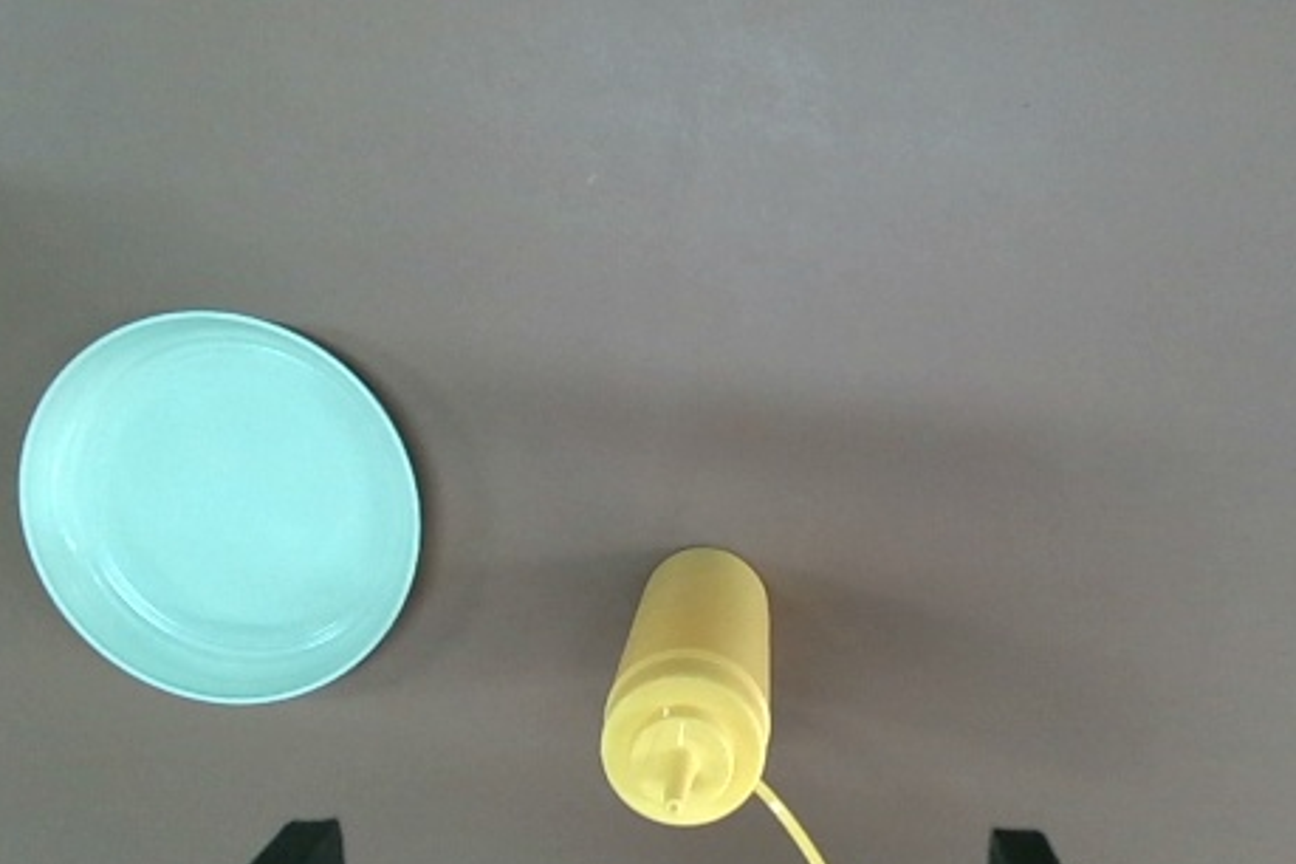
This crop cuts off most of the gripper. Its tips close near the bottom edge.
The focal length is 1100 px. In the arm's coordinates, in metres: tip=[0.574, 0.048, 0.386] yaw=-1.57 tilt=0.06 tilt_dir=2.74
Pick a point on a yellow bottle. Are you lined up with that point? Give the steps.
Yellow bottle: pixel (690, 724)
Where the gripper would land: (738, 441)
Offset right in the picture ≈ -0.014 m
Offset up in the picture ≈ -0.077 m
Picture right, in the arm's axes = (cos(yaw), sin(yaw)) = (cos(-1.57), sin(-1.57)) = (0.001, -1.000)
Picture up, in the arm's axes = (-sin(yaw), cos(yaw)) = (1.000, 0.001)
Move = offset right × picture right + offset up × picture up = -0.014 × (0.001, -1.000) + (-0.077) × (1.000, 0.001) = (-0.077, 0.014) m
Goal = tip + move = (0.574, 0.048) + (-0.077, 0.014) = (0.497, 0.062) m
Length of the move = √((-0.077)² + 0.014²) = 0.078 m
Lined up (within 0.02 m)? 0.078 ≥ 0.02, so no
